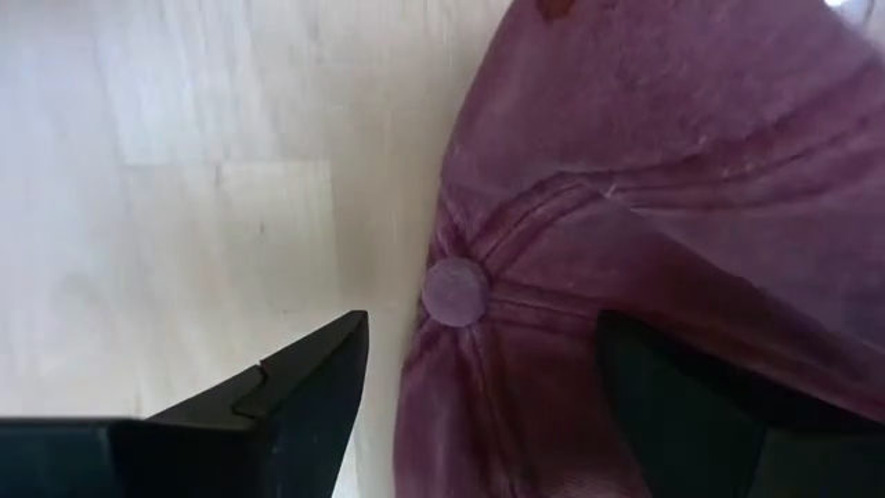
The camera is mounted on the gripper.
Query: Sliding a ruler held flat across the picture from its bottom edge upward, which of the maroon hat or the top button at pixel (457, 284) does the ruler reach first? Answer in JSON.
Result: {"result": "the top button"}
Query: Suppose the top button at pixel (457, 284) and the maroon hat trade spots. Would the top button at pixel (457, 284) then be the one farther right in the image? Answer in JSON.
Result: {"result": "yes"}
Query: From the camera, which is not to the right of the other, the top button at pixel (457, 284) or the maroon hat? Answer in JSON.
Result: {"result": "the top button"}
